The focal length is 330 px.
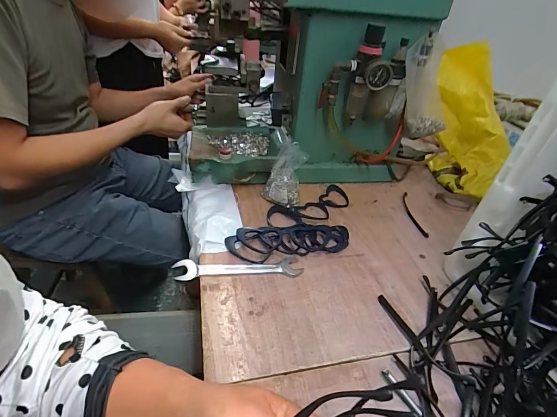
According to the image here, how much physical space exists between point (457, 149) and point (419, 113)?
9.00 inches

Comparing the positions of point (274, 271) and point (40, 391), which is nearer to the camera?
point (40, 391)

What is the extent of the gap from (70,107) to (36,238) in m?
0.30

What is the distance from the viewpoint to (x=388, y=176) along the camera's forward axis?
70.6 centimetres

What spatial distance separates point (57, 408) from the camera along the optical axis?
0.25m

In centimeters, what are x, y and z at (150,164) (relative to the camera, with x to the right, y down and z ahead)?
(-39.2, -13.6, 101.6)

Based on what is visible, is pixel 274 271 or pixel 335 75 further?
pixel 335 75

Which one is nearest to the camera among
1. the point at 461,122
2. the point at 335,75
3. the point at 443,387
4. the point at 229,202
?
the point at 443,387

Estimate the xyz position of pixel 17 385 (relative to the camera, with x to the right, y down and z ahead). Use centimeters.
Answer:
(-19.7, 13.3, 24.9)

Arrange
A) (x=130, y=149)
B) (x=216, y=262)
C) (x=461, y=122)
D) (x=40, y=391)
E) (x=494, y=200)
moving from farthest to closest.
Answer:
(x=130, y=149)
(x=461, y=122)
(x=216, y=262)
(x=494, y=200)
(x=40, y=391)

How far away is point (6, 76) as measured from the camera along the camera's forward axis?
1.669 ft

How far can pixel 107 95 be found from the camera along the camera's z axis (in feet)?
3.21

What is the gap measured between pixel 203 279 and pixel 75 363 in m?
0.21

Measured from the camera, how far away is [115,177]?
2.834 feet

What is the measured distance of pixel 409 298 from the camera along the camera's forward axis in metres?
0.46

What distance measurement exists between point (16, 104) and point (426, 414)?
0.71m

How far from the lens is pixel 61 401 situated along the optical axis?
249 mm

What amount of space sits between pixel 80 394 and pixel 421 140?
0.87 m

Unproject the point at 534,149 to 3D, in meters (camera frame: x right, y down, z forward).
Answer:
(0.285, -0.066, 0.368)

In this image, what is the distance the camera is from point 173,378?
9.76 inches

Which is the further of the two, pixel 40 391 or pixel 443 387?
pixel 443 387

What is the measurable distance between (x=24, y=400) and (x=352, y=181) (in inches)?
23.71

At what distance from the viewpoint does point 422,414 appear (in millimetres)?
335
